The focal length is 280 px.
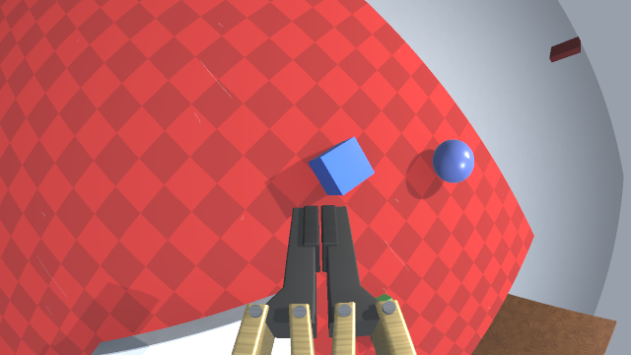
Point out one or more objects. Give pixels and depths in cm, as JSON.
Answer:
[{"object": "block", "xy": [341, 168], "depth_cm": 19.9}, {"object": "ball", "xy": [453, 161], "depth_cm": 23.0}]

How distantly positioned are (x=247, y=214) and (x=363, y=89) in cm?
15.1

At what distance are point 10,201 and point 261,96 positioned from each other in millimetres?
255

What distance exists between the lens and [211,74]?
0.665ft

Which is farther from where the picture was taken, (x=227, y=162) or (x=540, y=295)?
(x=540, y=295)

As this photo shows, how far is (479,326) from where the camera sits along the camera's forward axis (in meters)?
0.287

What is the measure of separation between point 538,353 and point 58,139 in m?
0.855

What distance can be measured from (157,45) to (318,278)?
0.240 meters

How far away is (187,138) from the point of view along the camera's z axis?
0.195 m

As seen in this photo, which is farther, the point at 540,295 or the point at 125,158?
the point at 540,295

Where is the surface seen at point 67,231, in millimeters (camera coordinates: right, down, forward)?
(-200, 43, 158)

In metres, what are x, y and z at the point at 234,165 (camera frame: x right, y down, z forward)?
(-0.062, -0.009, 0.206)

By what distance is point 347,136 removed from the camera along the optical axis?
237 mm

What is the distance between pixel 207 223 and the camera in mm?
197

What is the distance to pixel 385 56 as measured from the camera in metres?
0.255

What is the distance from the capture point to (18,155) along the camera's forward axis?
141mm

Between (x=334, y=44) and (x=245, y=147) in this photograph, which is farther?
(x=334, y=44)

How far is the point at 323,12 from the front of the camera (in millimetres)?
237
